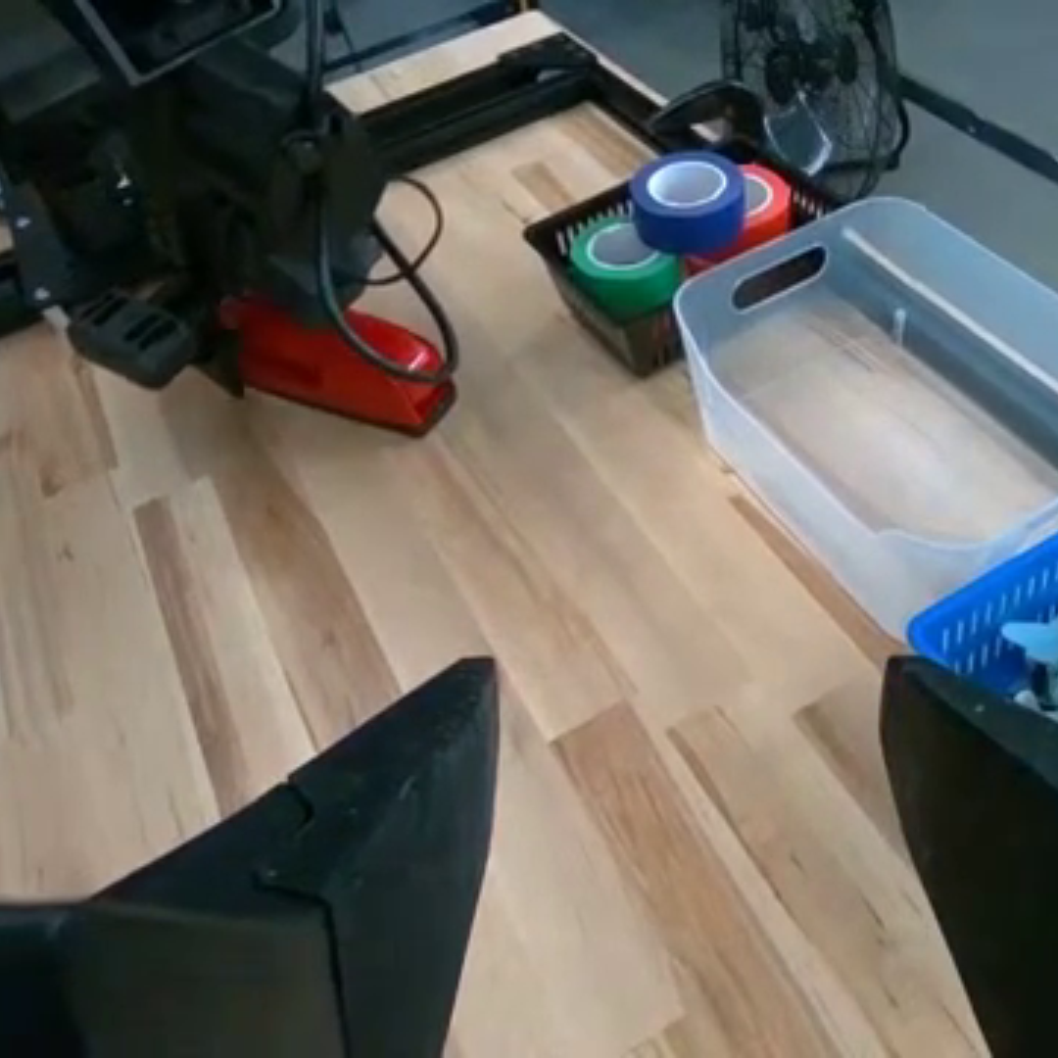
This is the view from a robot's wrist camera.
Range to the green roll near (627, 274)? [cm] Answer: 50.9 cm
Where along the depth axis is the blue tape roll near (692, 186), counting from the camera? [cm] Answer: 53.1 cm
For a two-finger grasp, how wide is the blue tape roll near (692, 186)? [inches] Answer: 2.3 in
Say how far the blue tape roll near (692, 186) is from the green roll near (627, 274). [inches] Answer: 2.8 in
